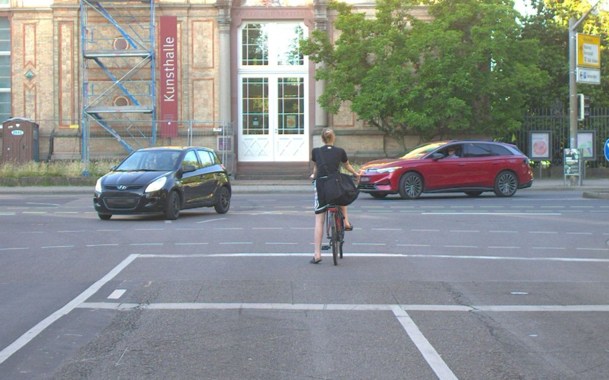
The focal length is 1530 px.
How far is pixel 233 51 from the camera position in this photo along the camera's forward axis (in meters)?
56.7

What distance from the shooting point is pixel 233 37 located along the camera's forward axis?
186 ft

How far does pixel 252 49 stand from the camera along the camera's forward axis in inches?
2249

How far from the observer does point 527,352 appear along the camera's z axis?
11.6 metres

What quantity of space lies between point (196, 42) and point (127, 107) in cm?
399

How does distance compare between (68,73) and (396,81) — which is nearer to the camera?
(396,81)

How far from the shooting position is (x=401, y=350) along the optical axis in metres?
11.6

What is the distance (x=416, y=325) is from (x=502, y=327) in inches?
29.8

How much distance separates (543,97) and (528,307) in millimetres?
46297

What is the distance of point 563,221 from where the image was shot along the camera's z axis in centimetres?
3097

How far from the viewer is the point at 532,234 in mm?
27038

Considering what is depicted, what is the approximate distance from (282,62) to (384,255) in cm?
3654

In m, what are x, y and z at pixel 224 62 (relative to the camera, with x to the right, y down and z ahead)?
(-2.98, -4.74, 56.87)

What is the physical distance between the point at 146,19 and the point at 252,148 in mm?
6167

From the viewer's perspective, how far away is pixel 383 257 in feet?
68.3

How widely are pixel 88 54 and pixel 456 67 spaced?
559 inches

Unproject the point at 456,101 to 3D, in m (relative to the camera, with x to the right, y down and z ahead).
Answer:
(5.18, -3.00, 52.22)

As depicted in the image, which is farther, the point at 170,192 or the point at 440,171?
the point at 440,171

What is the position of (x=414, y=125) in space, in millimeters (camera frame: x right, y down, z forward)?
(3877, -2268, 54020)

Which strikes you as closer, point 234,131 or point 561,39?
point 234,131

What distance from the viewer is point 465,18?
52821mm

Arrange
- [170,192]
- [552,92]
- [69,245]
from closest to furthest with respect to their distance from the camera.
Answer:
[69,245]
[170,192]
[552,92]

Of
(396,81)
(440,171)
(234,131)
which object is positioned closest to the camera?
(440,171)
